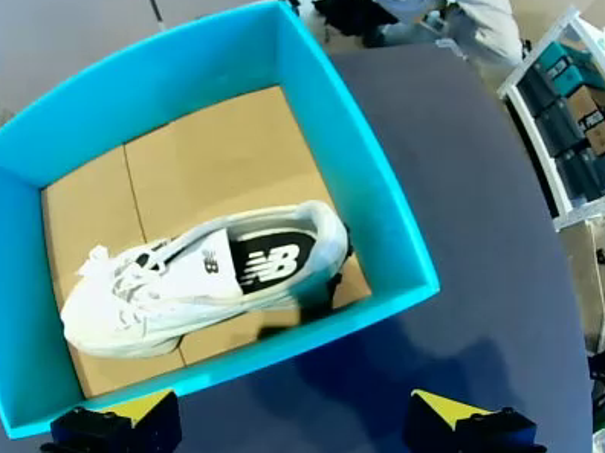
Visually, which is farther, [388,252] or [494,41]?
[494,41]

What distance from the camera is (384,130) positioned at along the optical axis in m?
0.391

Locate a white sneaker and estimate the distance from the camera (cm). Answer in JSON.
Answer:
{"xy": [205, 278], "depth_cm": 22.4}

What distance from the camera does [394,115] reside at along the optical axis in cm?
40.0

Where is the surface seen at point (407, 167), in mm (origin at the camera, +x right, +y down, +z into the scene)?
(128, -76, 378)

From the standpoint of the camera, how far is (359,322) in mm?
187

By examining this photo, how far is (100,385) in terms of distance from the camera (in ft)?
0.914

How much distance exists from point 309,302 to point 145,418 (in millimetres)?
252

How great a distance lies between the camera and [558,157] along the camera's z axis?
1.158 m

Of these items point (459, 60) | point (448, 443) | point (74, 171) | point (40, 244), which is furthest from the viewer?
point (459, 60)

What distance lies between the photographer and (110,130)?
0.323 metres

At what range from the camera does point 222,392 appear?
294mm

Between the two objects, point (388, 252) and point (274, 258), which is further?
point (274, 258)

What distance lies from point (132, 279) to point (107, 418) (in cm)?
19.1

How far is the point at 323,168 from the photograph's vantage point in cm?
34.6

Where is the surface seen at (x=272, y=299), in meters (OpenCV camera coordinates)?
(-0.022, 0.054, 0.234)

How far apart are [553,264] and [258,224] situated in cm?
41.1

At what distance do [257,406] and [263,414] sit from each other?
0.035 feet
